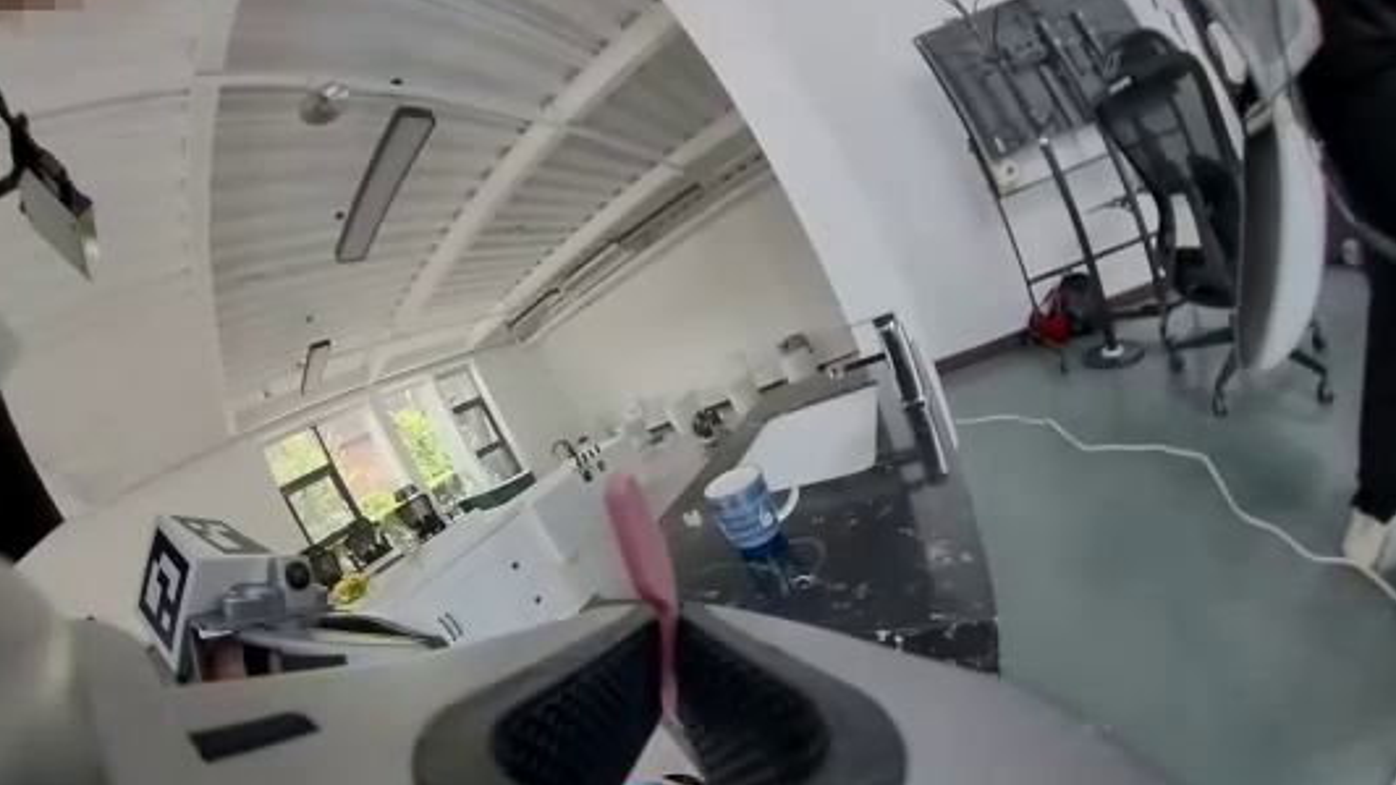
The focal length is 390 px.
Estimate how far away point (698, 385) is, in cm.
590.0
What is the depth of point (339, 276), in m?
2.483
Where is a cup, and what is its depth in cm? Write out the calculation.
Location: (742, 503)
Edge pixels: (729, 539), (761, 476)
Size in the image = √((761 - 729)² + (539 - 476)²) = 71 px
Actual size ≈ 8.6 cm
Distance from the camera = focal length × actual size / size in the image = 390 × 8.6 / 71 = 47.2 cm
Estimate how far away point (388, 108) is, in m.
1.428
